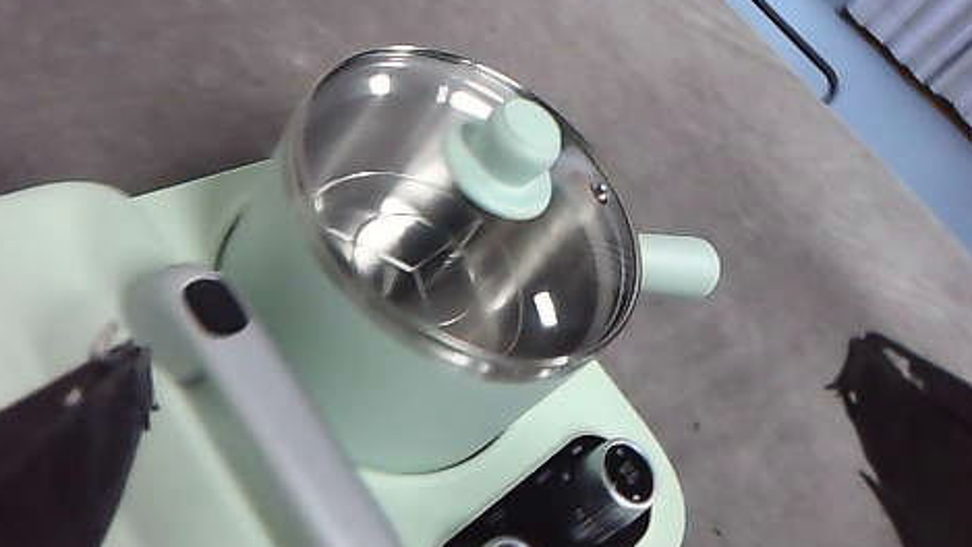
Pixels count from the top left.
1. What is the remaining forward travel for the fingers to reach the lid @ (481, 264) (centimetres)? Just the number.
24.9
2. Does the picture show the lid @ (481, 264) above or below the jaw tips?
above
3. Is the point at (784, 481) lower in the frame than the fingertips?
yes
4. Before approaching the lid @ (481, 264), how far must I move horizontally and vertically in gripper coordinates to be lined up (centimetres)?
0.9 left; 11.7 down
